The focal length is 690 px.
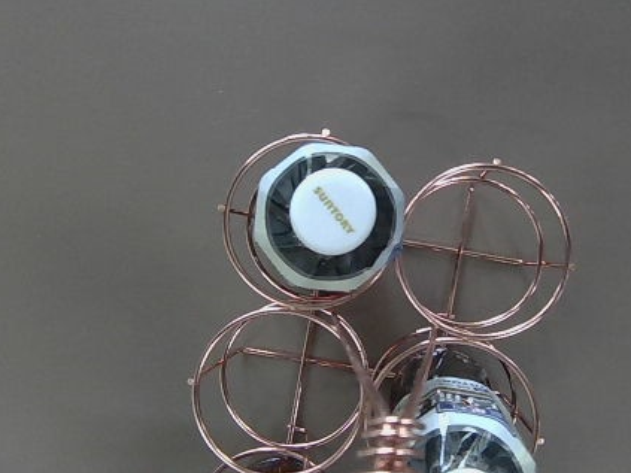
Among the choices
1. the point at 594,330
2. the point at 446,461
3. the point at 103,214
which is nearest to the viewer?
the point at 446,461

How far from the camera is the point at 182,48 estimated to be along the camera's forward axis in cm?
47.6

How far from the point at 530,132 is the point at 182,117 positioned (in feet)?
0.76

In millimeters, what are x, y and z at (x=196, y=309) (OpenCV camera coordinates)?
(-80, 49, 471)

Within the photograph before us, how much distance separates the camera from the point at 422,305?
1.485ft

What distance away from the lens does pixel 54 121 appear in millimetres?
485

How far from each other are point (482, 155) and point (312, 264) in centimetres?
20.2

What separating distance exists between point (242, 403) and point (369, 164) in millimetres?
234

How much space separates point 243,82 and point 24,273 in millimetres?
196

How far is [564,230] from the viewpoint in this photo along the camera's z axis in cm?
44.5

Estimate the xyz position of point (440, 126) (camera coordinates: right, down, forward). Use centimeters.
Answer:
(8.3, -7.3, 45.6)

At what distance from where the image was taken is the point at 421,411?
322mm

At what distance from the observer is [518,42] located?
452mm

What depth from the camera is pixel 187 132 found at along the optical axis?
47.5 centimetres

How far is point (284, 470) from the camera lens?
1.366ft

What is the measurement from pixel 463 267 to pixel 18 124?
314 millimetres

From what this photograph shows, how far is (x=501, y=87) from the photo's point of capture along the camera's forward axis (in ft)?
1.48

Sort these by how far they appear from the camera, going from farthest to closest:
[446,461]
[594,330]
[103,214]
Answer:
[103,214] > [594,330] > [446,461]

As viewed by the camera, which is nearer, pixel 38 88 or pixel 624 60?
pixel 624 60

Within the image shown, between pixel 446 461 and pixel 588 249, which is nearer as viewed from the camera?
pixel 446 461

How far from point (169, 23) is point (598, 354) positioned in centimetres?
35.9

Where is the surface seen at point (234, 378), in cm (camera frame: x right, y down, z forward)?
(-5.4, 9.5, 46.7)

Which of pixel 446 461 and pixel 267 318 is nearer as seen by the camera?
pixel 446 461
